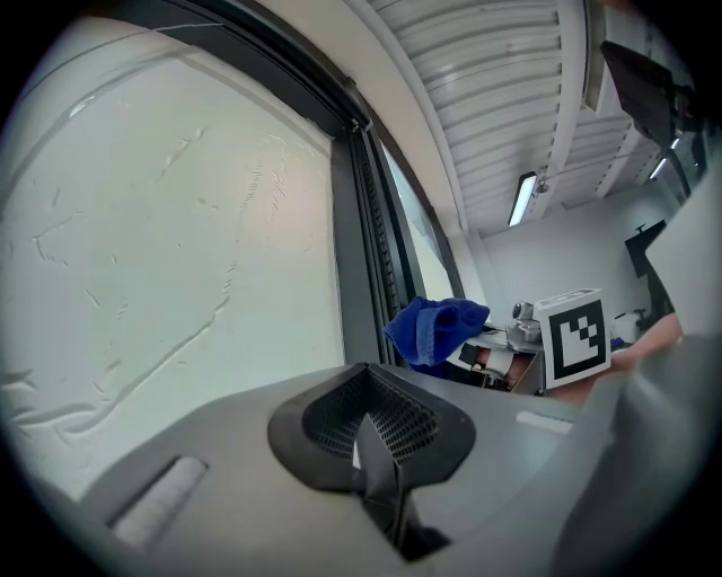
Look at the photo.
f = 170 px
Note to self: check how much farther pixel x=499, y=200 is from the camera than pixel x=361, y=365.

Close to 195.6cm.

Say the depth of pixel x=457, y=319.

About 15.6cm from the camera.

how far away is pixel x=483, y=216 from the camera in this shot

Close to 247.5cm.

